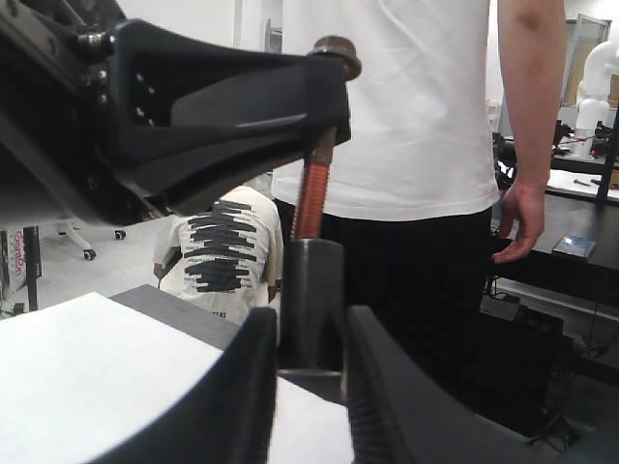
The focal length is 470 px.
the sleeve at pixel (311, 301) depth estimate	12.5 cm
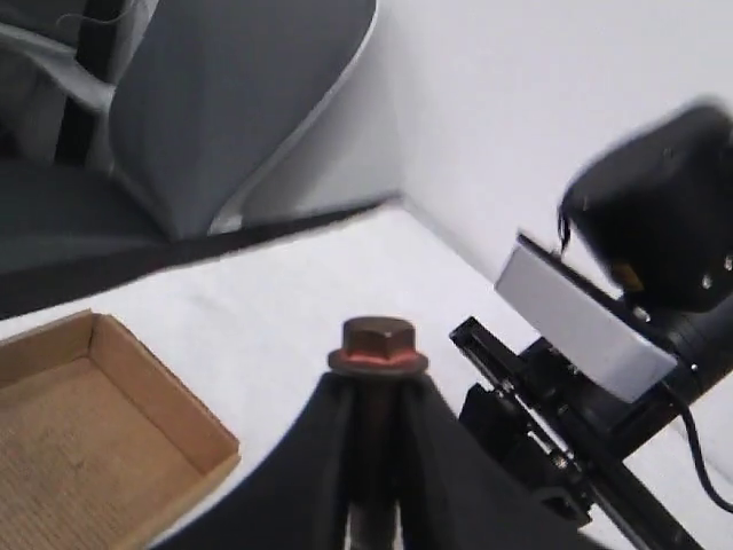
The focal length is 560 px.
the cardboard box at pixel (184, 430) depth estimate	39.4 cm
